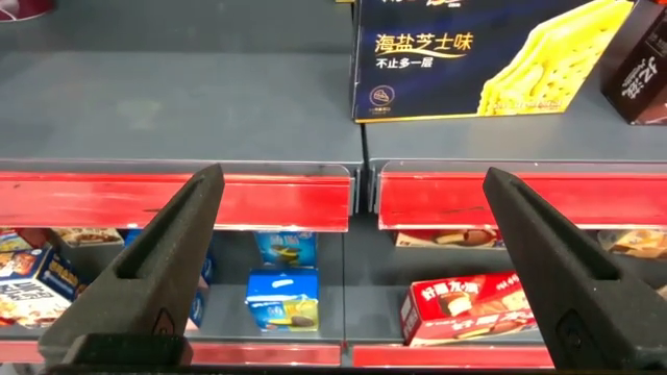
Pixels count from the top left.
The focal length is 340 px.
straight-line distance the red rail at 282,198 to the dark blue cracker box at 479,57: 15 cm.
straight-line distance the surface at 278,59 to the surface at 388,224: 18 cm.
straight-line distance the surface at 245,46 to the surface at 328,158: 17 cm.
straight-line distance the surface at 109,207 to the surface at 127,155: 4 cm.
